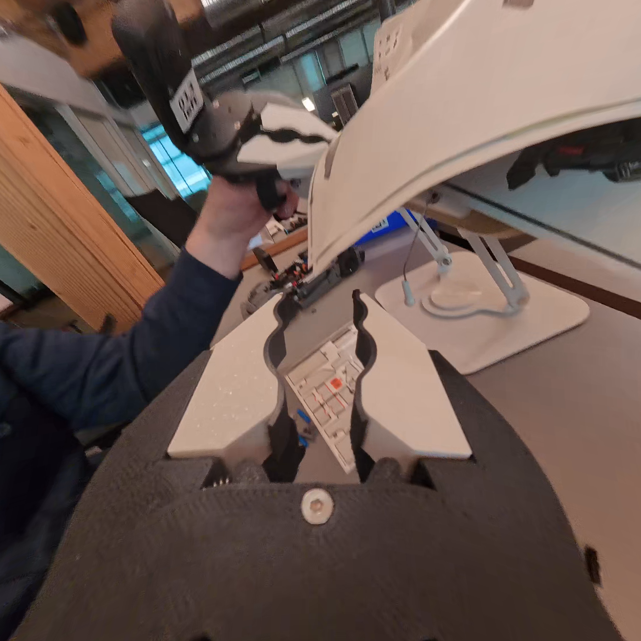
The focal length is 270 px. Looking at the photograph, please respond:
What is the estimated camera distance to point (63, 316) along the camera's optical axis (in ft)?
8.75

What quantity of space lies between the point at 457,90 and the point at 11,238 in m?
0.94

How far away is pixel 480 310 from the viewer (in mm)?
328

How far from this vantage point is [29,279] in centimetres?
234.1

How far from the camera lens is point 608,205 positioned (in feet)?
0.39

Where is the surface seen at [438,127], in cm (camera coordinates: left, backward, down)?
(-4.3, -9.8, -7.0)

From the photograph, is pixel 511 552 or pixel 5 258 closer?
pixel 511 552

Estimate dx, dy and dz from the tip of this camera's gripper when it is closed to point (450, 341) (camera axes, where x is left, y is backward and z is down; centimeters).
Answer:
(-15.0, -15.9, 3.9)

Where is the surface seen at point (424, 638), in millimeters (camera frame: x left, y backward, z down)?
(-14, -36, 43)

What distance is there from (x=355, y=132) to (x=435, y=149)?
52 millimetres

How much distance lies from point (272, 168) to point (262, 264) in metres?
0.56

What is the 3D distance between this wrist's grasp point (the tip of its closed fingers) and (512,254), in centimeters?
38.1

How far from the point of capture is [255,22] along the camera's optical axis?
431.9 centimetres

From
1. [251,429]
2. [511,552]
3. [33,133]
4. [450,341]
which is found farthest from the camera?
[33,133]

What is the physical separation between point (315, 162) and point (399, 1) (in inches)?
268.85

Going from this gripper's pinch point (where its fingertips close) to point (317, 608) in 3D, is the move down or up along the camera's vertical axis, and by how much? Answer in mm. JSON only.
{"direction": "down", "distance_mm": 56}

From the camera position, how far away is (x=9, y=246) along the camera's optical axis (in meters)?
0.64

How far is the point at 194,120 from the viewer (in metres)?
0.25

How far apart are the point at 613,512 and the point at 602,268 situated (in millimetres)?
272

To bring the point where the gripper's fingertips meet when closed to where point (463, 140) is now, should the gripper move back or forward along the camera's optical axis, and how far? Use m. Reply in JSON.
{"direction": "back", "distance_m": 0.061}

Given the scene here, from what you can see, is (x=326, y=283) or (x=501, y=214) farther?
(x=326, y=283)

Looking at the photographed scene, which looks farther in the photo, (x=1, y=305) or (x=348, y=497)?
(x=1, y=305)

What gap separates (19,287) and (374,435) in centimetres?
329.1

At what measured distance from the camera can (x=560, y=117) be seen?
8.1cm

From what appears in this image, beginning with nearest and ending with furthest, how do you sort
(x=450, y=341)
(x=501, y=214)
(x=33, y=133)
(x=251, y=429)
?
(x=251, y=429)
(x=501, y=214)
(x=450, y=341)
(x=33, y=133)

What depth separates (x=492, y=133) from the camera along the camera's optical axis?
8.7 centimetres

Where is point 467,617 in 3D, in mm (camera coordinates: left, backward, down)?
(-21, -38, 42)
